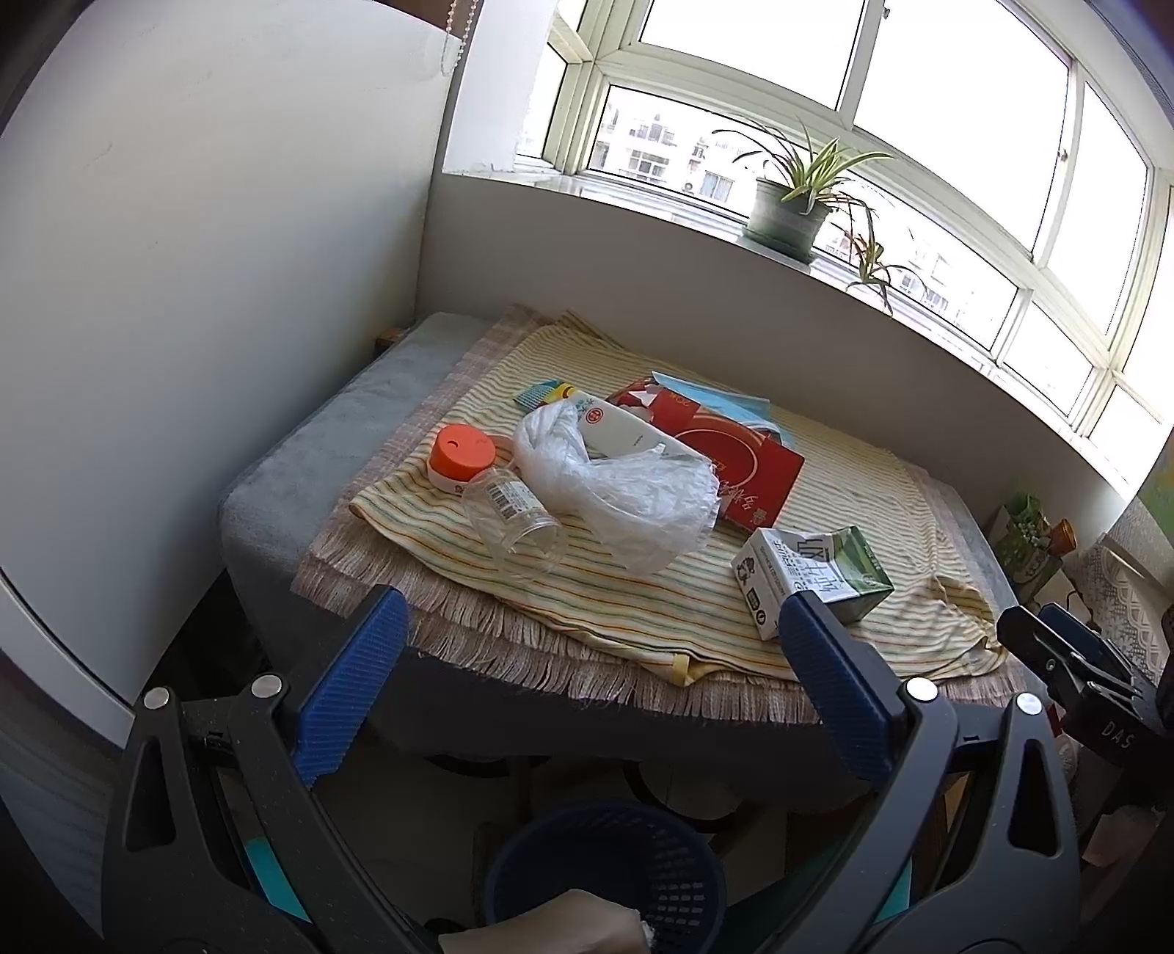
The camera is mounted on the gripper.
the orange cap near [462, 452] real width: 4.3 centimetres.
